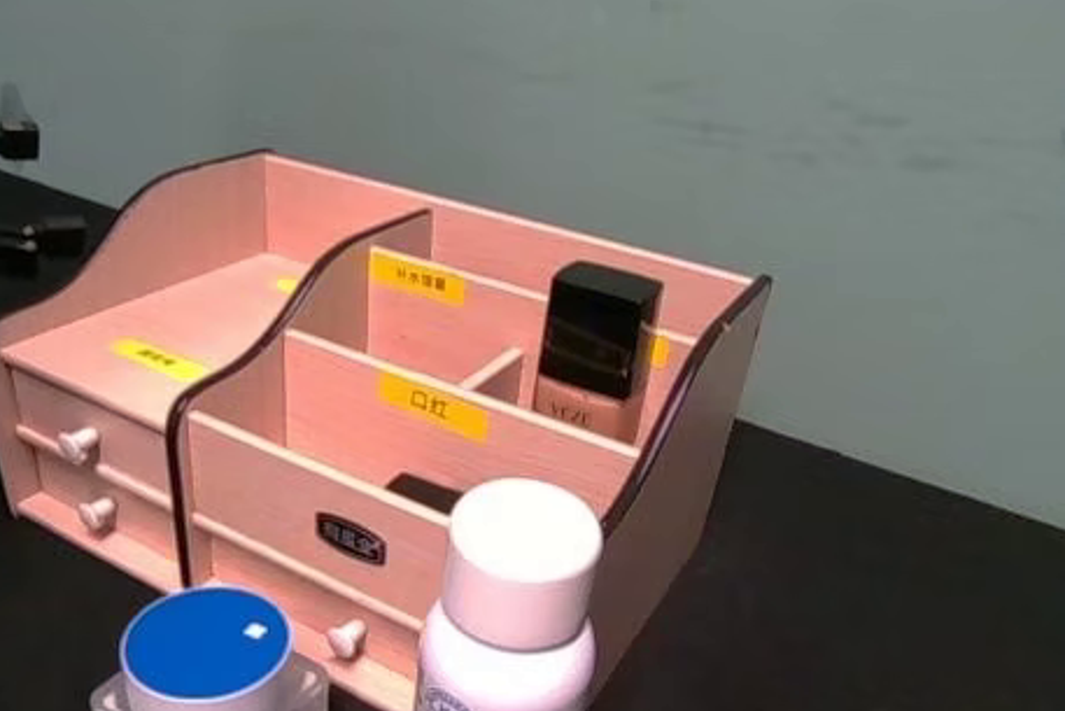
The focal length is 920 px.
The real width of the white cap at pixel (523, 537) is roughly 0.03 meters.
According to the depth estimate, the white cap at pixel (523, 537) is 0.20 meters from the camera.
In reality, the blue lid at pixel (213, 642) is 0.05 meters wide.
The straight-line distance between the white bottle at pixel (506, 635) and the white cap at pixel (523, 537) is 0.02 meters.
